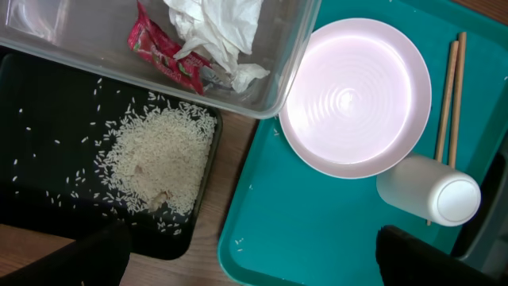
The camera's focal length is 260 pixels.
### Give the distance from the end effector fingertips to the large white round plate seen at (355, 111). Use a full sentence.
The distance separating the large white round plate seen at (355, 111) from the fingertips is 26.9 centimeters.

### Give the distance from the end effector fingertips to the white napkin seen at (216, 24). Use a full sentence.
The distance separating the white napkin seen at (216, 24) from the fingertips is 21.7 centimeters.

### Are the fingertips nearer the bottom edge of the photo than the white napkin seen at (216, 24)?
Yes.

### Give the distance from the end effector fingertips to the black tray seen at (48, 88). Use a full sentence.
The distance separating the black tray seen at (48, 88) from the fingertips is 32.3 centimeters.

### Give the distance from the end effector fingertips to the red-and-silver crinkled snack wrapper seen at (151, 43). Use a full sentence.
The distance separating the red-and-silver crinkled snack wrapper seen at (151, 43) from the fingertips is 22.5 centimeters.

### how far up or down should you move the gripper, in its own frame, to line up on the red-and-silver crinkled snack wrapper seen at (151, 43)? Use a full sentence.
In the gripper's own frame, the vertical correction needed to align with the red-and-silver crinkled snack wrapper seen at (151, 43) is 5.0 centimeters up.

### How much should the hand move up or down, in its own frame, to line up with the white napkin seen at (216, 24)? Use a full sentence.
The gripper's vertical error to the white napkin seen at (216, 24), expressed in its own frame, is 6.7 centimeters up.

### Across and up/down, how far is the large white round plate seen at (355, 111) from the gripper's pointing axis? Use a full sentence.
In the tool frame, pointing the fingers straight at the large white round plate seen at (355, 111) calls for a shift of 12.5 centimeters right and 3.3 centimeters down.

